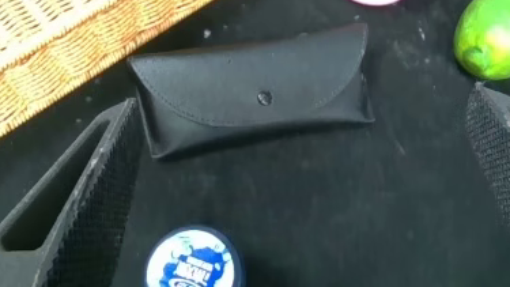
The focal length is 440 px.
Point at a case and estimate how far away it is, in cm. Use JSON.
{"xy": [256, 93], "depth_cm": 30.0}
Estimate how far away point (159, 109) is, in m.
0.298
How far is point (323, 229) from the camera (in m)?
0.298
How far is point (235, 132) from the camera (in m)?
0.301
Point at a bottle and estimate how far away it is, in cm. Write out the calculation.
Position in the image: (192, 276)
Endpoints: (146, 280), (242, 280)
Size in pixels = 242 - 146 = 96 px
Actual size: about 4.6 cm
Depth = focal length * actual size / size in pixels = 440 * 4.6 / 96 = 21.1 cm
